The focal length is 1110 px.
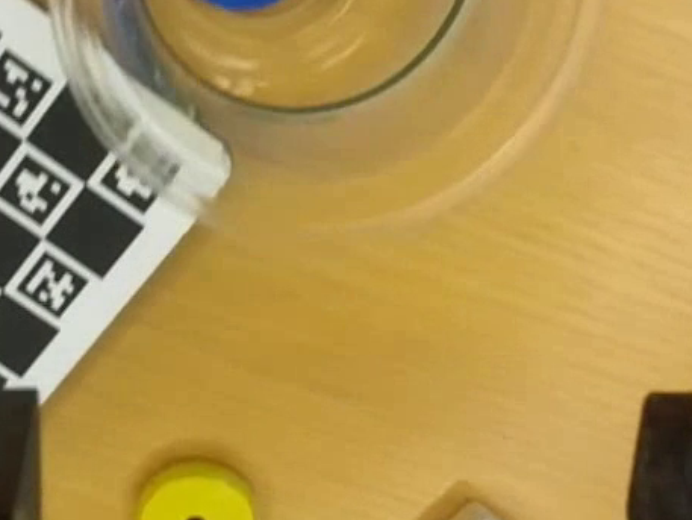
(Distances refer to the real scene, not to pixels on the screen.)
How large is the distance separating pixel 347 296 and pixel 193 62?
0.270 feet

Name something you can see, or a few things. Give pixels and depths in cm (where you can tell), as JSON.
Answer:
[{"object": "clear cup", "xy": [500, 52]}, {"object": "yellow block", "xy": [197, 517], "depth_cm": 34.4}]

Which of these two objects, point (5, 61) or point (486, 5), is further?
point (486, 5)

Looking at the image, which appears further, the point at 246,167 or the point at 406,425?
the point at 406,425

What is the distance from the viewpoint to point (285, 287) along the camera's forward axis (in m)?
0.33

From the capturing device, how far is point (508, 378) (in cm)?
34.5

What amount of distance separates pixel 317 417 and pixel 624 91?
12.6 cm

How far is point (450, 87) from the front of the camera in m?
0.31

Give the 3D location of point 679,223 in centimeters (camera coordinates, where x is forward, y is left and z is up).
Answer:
(33.4, -9.1, 1.0)

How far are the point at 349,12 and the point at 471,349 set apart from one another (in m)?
0.11

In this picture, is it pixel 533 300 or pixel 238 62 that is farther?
pixel 533 300

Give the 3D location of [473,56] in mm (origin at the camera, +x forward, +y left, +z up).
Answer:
(308, -32, 54)

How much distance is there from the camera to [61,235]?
0.30 metres

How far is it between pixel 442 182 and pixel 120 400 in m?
0.11

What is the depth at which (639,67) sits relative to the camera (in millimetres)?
316

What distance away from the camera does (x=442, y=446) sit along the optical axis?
0.35 meters

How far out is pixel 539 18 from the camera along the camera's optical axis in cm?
30.7

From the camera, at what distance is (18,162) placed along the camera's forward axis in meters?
0.29
